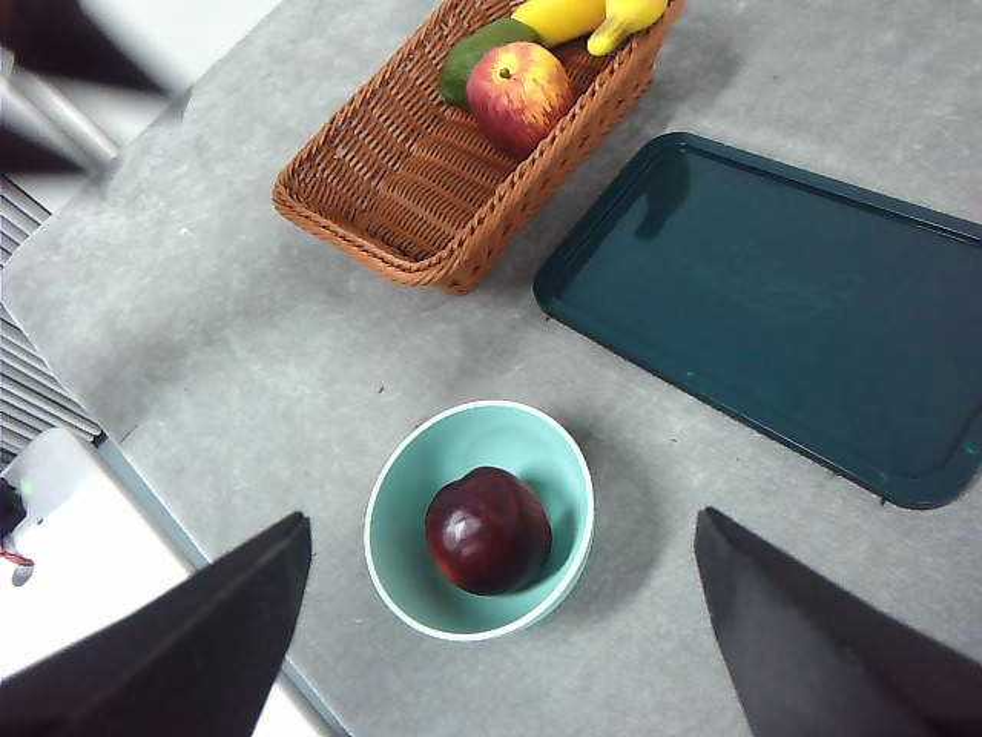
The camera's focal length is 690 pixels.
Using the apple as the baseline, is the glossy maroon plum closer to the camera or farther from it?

closer

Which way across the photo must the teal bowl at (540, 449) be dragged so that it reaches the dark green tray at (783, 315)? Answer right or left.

right

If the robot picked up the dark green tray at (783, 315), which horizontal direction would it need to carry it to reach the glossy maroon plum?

left

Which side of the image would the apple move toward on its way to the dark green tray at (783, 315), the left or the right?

right

